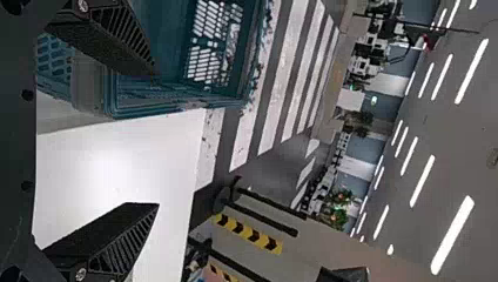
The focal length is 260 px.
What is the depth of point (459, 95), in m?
5.073
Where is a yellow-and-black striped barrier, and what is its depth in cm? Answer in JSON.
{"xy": [262, 240], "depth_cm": 255.0}
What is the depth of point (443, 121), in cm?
555.3
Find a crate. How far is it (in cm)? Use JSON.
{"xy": [206, 41], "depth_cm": 49.4}
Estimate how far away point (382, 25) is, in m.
8.277
